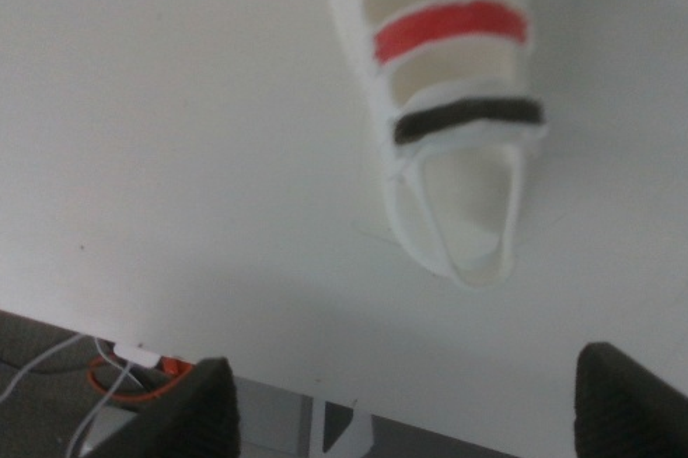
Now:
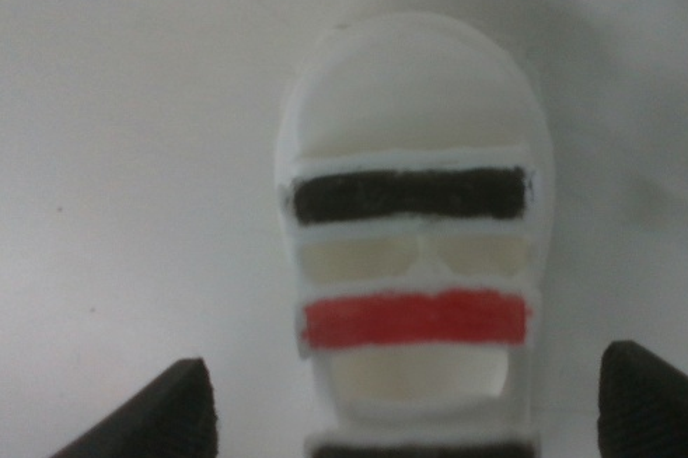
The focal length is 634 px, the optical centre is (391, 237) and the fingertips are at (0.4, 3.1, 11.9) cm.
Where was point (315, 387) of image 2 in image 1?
[388, 94]
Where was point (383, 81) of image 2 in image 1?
out of view
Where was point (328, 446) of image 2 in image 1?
[406, 116]
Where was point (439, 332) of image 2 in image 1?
[473, 26]
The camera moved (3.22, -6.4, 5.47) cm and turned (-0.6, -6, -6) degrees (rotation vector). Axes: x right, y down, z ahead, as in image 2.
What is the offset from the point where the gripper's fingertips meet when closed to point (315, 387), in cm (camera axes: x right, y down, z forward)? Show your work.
Match in image 1: (388, 94)
Lens distortion: small
With the camera's turn undone = (388, 94) rotated by (0.6, 6, 6) degrees = (470, 90)
Parallax in y = 90 - 387 = -297 px
Pixels from centre = 90 - 237 = -147 px
Depth = (focal length * move down - pixels from centre * move ahead) / parallax = (634 * (-6.4) - (-147) * 5.47) / (-297) = (-4057.6 - (-804.09)) / (-297) = -3253.51 / (-297) = 11.0 cm
Right of the camera = (x - centre x) * depth / focal length = (315 - 391) * 11.0 / 634 = -1.3 cm
Down from the camera = (y - centre y) * depth / focal length = (387 - 237) * 11.0 / 634 = 2.6 cm
From the fingertips = (right, down, depth) - fingertips = (-1.3, 2.6, 11.0) - (0.4, 3.1, 11.9) = (-1.7, -0.5, -0.9) cm
Would closing now pinch that exact spot? yes
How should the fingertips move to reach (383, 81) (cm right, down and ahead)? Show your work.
Match in image 1: out of view, so can't triangulate
Depth by eye ≈ 10.0 cm
Right of the camera = (x - centre x) * depth / focal length = (383 - 391) * 10.0 / 634 = -0.1 cm
Down from the camera = (y - centre y) * depth / focal length = (81 - 237) * 10.0 / 634 = -2.5 cm
From the fingertips = (right, down, depth) - fingertips = (-0.1, -2.5, 10.0) - (0.4, 3.1, 11.9) = (-0.5, -5.6, -1.9) cm
Would closing now pinch that exact spot? no
